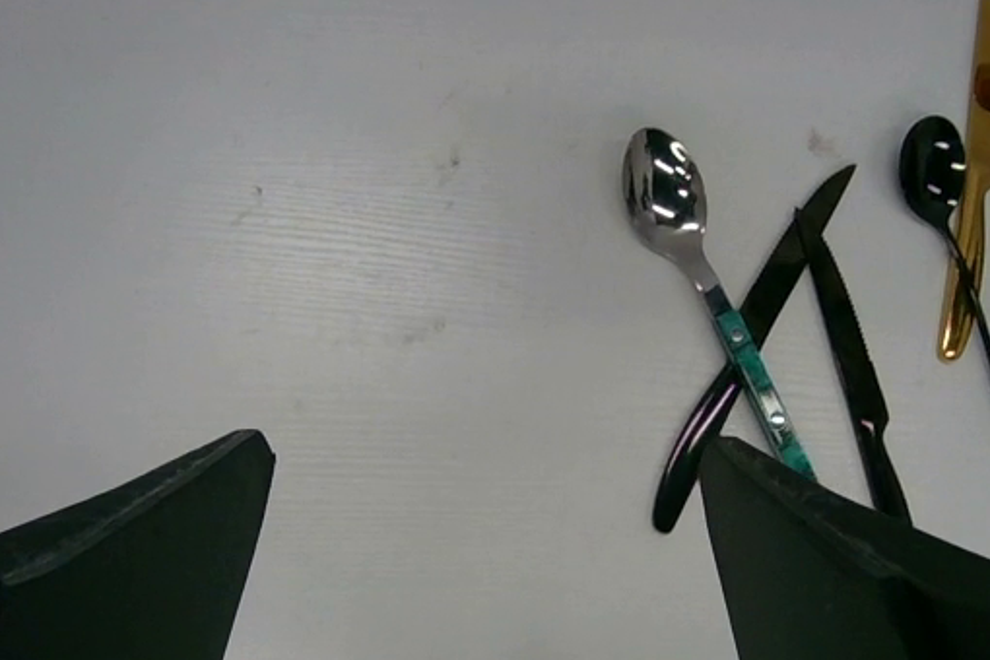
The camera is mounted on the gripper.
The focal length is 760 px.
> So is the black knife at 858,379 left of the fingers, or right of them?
right
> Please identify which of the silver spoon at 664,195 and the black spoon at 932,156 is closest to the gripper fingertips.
silver spoon
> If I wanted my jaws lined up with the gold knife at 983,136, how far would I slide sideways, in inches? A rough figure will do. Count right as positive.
10
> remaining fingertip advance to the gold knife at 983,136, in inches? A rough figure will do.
11
